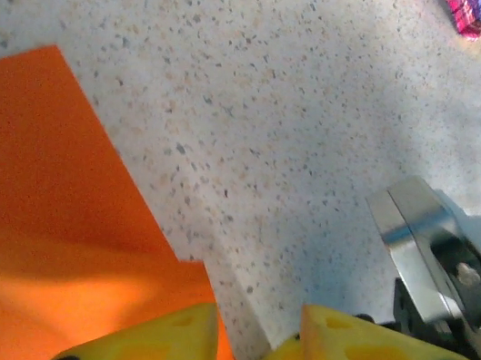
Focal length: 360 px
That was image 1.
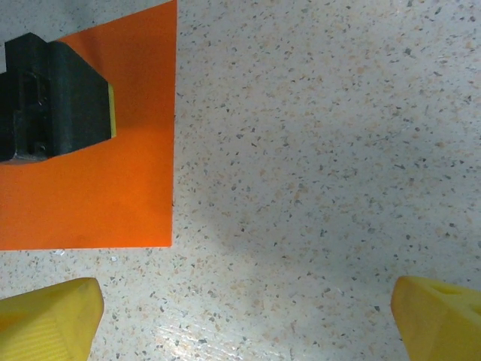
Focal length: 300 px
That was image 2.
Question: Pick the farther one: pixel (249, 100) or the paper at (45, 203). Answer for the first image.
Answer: The farther one is pixel (249, 100).

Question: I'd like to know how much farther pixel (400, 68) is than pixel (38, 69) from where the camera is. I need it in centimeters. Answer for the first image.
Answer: Just about 15.2cm.

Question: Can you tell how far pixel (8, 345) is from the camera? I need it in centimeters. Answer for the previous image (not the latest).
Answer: Somewhere near 10.6cm.

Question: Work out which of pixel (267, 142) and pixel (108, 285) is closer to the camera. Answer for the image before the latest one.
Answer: Pixel (108, 285) is closer.

